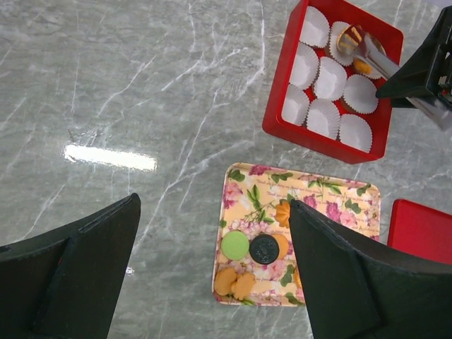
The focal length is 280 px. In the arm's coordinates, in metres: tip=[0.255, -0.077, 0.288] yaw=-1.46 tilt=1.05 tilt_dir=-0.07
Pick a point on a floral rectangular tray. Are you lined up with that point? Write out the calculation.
Floral rectangular tray: at (258, 191)
Spot straight below the gripper: (166, 208)
Error right in the picture ≈ 0.143 m
Error up in the picture ≈ 0.030 m
Picture right, in the arm's axes = (cos(yaw), sin(yaw)) = (cos(-1.46), sin(-1.46)) = (0.111, -0.994)
Picture up, in the arm's axes = (-sin(yaw), cos(yaw)) = (0.994, 0.111)
Move = error right × picture right + error up × picture up = 0.143 × (0.111, -0.994) + 0.030 × (0.994, 0.111) = (0.046, -0.139) m
Goal = tip + move = (0.255, -0.077) + (0.046, -0.139) = (0.301, -0.216) m
Distance to move = √(0.046² + (-0.139)²) = 0.146 m
Lined up (within 0.02 m)? 0.146 ≥ 0.02, so no
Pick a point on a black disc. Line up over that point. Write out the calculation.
Black disc: at (264, 248)
Spot straight below the gripper: (166, 208)
Error right in the picture ≈ 0.146 m
Error up in the picture ≈ -0.060 m
Picture right, in the arm's axes = (cos(yaw), sin(yaw)) = (cos(-1.46), sin(-1.46)) = (0.111, -0.994)
Picture up, in the arm's axes = (-sin(yaw), cos(yaw)) = (0.994, 0.111)
Move = error right × picture right + error up × picture up = 0.146 × (0.111, -0.994) + (-0.060) × (0.994, 0.111) = (-0.043, -0.152) m
Goal = tip + move = (0.255, -0.077) + (-0.043, -0.152) = (0.212, -0.229) m
Distance to move = √((-0.043)² + (-0.152)²) = 0.158 m
Lined up before moving (within 0.02 m)? 0.158 ≥ 0.02, so no
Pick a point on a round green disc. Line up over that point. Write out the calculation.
Round green disc: at (234, 243)
Spot straight below the gripper: (166, 208)
Error right in the picture ≈ 0.103 m
Error up in the picture ≈ -0.051 m
Picture right, in the arm's axes = (cos(yaw), sin(yaw)) = (cos(-1.46), sin(-1.46)) = (0.111, -0.994)
Picture up, in the arm's axes = (-sin(yaw), cos(yaw)) = (0.994, 0.111)
Move = error right × picture right + error up × picture up = 0.103 × (0.111, -0.994) + (-0.051) × (0.994, 0.111) = (-0.039, -0.108) m
Goal = tip + move = (0.255, -0.077) + (-0.039, -0.108) = (0.216, -0.185) m
Distance to move = √((-0.039)² + (-0.108)²) = 0.115 m
Lined up before moving (within 0.02 m)? 0.115 ≥ 0.02, so no
